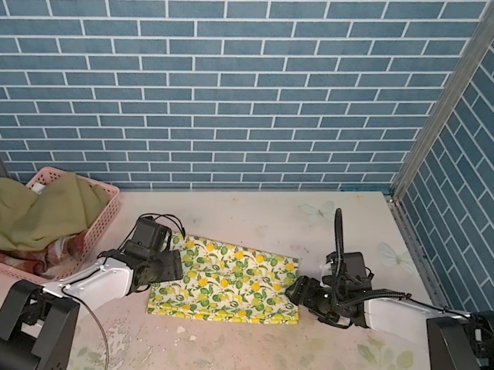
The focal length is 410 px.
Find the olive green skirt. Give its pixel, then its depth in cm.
(11, 215), 108.8 cm
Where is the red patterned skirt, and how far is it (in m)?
(66, 250), 0.941 m
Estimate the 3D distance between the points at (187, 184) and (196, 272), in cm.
34.1
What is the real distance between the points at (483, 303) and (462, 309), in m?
0.081
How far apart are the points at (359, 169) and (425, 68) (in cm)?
32.7
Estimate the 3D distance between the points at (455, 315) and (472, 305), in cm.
52.8
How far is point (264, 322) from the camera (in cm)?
96.0
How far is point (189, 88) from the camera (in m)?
1.015
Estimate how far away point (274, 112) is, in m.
1.067
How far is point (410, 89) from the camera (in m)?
1.021
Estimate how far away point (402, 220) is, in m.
1.241
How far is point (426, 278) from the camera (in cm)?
109.8
